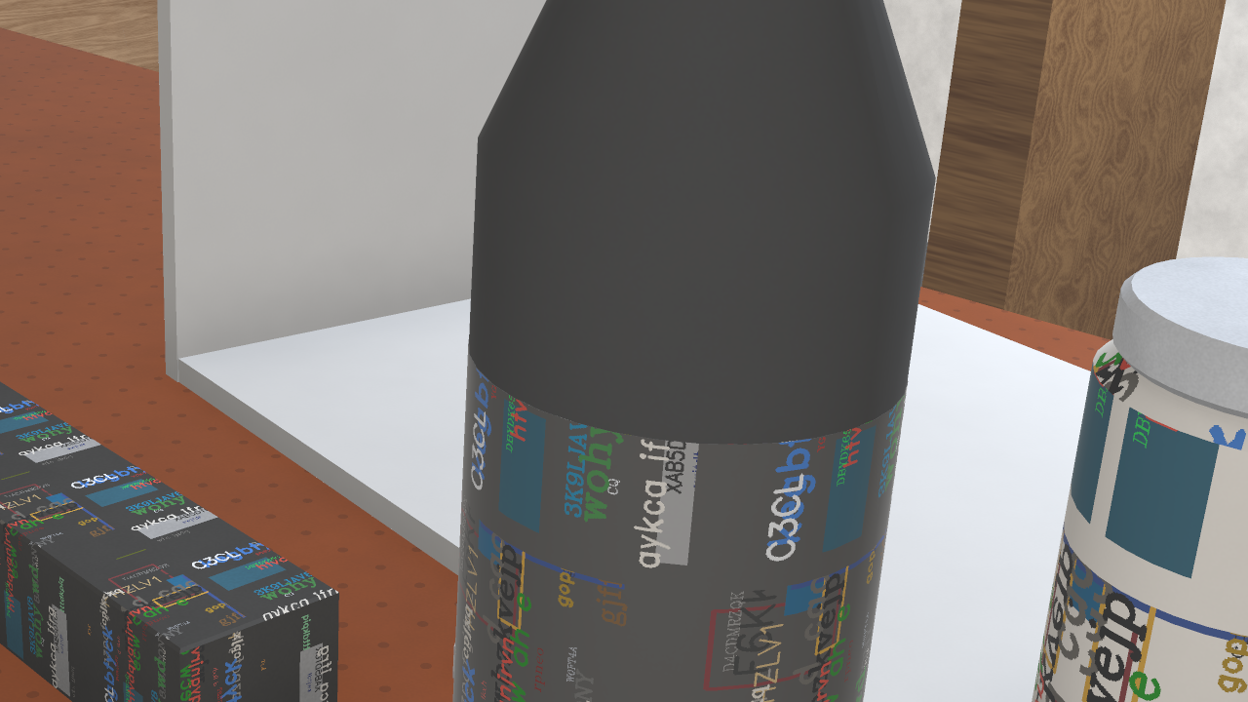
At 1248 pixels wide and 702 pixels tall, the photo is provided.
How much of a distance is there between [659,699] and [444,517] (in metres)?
0.271

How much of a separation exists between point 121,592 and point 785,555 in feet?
0.705

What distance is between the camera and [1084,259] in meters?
1.784

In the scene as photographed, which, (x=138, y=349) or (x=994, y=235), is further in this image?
(x=994, y=235)

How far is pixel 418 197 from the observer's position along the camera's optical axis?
707 mm

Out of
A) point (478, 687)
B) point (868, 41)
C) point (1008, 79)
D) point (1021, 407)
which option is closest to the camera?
point (868, 41)

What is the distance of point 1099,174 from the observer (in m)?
1.751

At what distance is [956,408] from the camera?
0.668m

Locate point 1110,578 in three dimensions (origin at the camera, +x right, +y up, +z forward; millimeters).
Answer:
(108, -51, 395)

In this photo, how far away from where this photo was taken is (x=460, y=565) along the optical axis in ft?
1.035

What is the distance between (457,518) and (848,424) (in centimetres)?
28.8

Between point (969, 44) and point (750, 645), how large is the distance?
138.1 cm

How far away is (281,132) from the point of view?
0.656 meters

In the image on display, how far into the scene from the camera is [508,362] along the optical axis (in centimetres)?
28.5

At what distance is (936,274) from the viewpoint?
1.679 metres

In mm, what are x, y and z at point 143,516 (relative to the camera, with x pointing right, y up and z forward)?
(-128, -44, 475)

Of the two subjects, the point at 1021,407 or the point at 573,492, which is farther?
the point at 1021,407

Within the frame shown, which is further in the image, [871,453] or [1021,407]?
[1021,407]

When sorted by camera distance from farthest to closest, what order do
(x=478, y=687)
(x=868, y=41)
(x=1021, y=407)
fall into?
(x=1021, y=407) → (x=478, y=687) → (x=868, y=41)

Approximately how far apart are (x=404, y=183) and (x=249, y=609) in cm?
29.6

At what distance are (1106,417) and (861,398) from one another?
130 mm

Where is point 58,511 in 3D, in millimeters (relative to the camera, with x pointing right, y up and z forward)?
(-151, -43, 474)

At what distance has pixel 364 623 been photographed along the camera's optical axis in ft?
1.668
